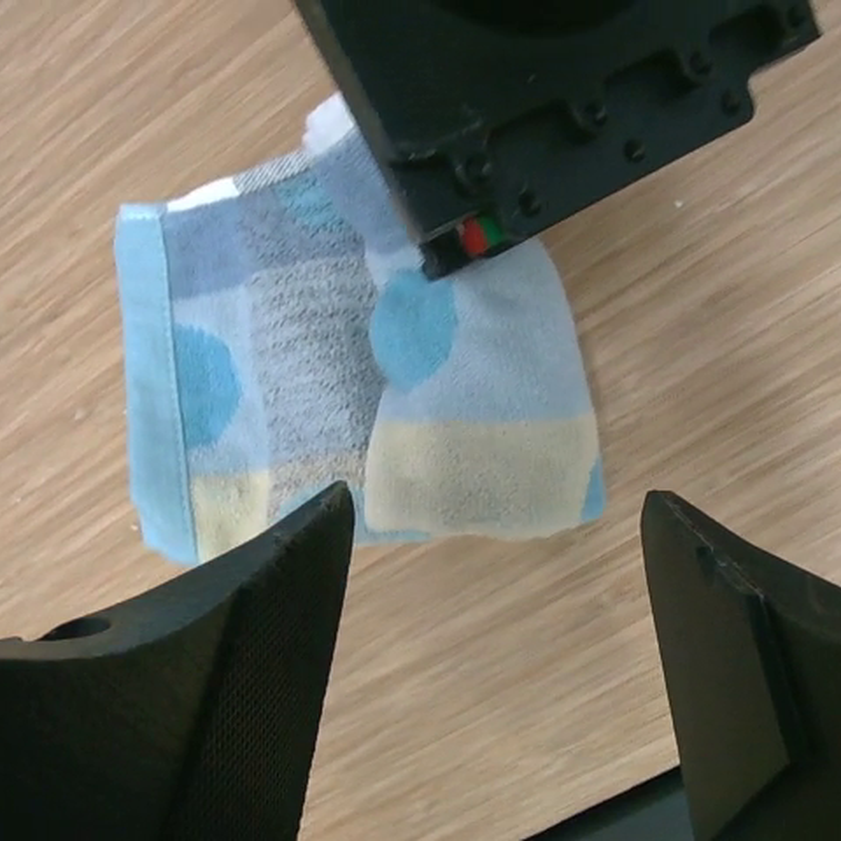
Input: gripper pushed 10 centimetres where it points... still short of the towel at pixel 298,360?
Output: No.
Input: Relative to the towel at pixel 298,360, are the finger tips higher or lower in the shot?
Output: Lower.
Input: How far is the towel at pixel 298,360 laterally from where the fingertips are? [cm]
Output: Left: 6.4 centimetres.
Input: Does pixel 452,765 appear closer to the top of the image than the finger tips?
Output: No.
